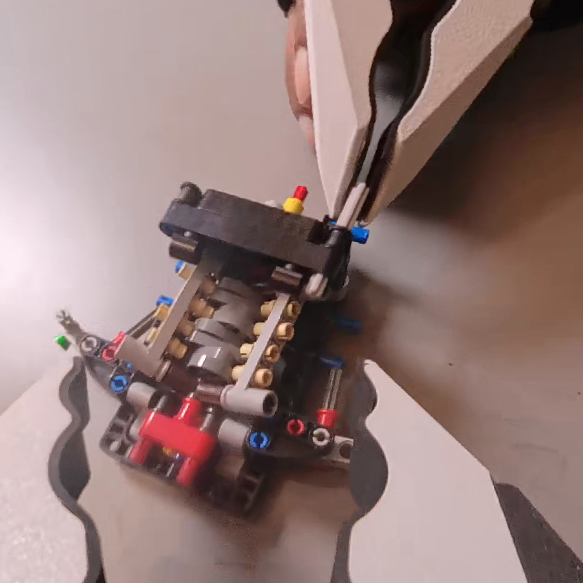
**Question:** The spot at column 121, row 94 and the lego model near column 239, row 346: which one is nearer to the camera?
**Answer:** The lego model near column 239, row 346, by the look of it.

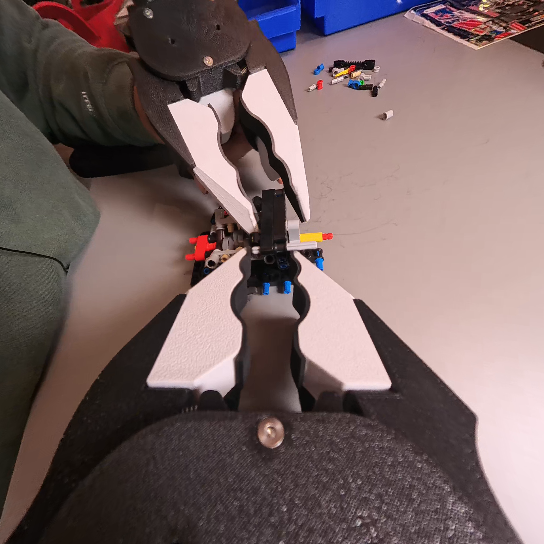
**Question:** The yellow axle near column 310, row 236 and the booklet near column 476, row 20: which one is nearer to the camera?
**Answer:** The yellow axle, by the look of it.

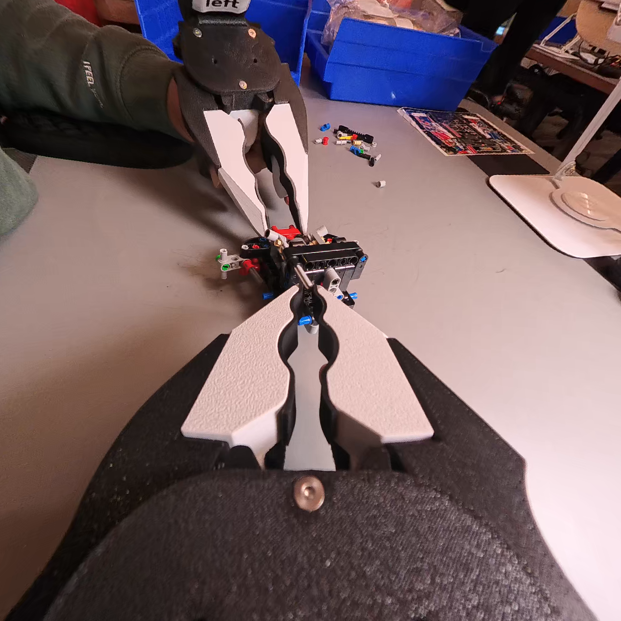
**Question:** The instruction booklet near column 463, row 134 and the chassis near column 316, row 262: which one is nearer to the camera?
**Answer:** The chassis, by the look of it.

